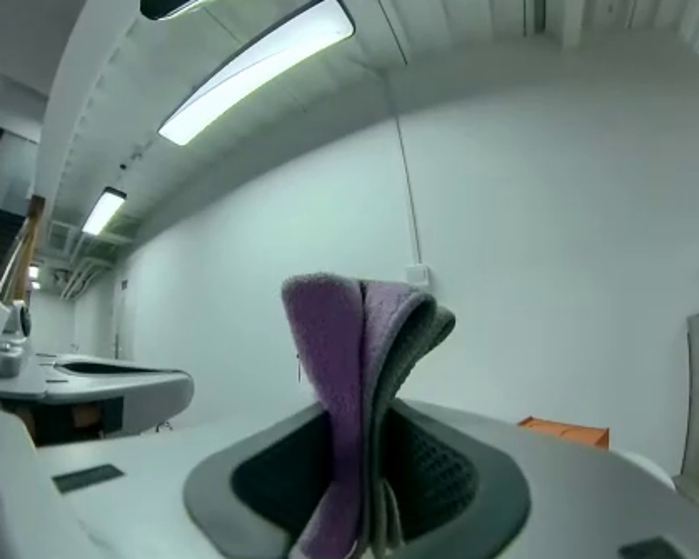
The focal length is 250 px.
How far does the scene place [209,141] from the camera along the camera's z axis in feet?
5.52

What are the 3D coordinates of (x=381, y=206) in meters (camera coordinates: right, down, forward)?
(0.142, -0.330, 1.094)

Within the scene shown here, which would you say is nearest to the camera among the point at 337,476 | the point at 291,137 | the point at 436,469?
the point at 436,469

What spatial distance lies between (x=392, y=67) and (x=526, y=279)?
138.2 centimetres

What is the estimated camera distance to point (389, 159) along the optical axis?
1.11 m

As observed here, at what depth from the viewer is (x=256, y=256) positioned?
1.44m

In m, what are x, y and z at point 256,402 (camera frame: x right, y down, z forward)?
(-0.514, 0.679, 1.267)

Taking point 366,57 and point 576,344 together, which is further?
point 366,57

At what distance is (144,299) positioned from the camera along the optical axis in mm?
2230

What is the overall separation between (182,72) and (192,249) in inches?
50.05

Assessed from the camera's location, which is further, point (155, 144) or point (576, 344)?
point (155, 144)

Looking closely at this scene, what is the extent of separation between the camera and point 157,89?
113.2 cm

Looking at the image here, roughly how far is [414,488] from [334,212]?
1211 mm

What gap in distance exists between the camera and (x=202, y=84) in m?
0.90

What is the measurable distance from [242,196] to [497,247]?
5.140ft

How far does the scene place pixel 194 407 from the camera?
1.54 metres

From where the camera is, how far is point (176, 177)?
2.06 m

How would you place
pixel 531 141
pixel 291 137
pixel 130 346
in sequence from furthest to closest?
pixel 130 346 > pixel 291 137 > pixel 531 141

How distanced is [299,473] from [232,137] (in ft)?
7.11

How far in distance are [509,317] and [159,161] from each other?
270.5 centimetres

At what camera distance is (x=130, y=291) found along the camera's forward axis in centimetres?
251.1

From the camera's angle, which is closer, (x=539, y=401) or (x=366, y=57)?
(x=539, y=401)

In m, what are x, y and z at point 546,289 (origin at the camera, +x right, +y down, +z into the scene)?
(0.676, 0.038, 0.731)
